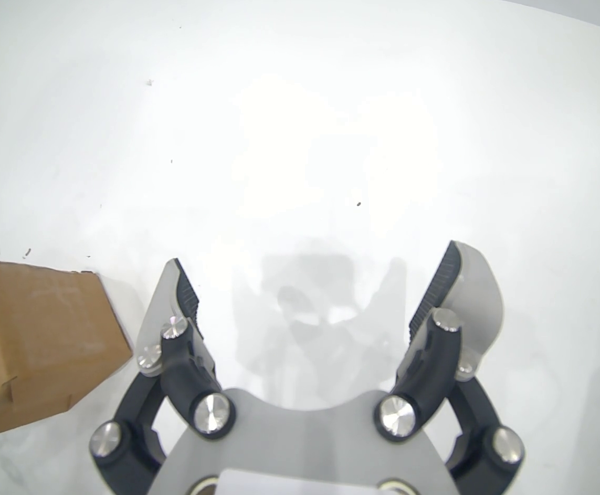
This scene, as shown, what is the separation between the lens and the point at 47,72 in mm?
283

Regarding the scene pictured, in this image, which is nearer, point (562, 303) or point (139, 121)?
point (562, 303)

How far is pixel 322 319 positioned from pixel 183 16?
14.26 inches

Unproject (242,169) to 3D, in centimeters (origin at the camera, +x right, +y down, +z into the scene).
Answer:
(-4.6, -6.7, 21.1)

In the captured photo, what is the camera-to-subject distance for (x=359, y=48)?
0.224m

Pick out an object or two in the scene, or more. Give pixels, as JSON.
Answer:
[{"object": "carton", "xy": [32, 341]}]

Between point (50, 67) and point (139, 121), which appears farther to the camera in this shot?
point (50, 67)

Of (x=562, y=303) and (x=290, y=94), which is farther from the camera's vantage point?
(x=290, y=94)

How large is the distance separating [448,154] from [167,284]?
0.210 m

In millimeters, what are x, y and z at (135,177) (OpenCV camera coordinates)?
(-150, -65, 225)

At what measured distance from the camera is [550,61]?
7.71 inches

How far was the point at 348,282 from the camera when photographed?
0.589ft

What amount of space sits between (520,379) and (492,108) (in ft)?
0.666

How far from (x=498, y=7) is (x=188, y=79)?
31.2cm

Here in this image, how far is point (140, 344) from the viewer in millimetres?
82

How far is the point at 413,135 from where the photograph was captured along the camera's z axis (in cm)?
19.8

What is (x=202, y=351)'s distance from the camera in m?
0.085

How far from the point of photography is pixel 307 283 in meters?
0.183
